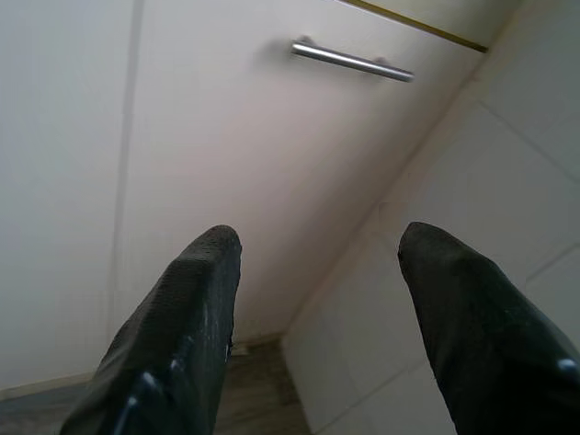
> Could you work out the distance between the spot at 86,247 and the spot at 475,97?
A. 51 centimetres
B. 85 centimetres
A
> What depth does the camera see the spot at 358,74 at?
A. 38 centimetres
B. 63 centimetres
A
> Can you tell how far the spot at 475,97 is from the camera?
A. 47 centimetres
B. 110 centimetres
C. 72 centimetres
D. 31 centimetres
A
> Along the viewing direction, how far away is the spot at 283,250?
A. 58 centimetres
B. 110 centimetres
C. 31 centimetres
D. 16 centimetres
A
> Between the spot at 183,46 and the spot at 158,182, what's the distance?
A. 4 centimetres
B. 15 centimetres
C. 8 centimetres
B
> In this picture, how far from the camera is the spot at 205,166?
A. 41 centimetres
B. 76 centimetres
A
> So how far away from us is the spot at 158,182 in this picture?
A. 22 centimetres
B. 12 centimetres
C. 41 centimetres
C
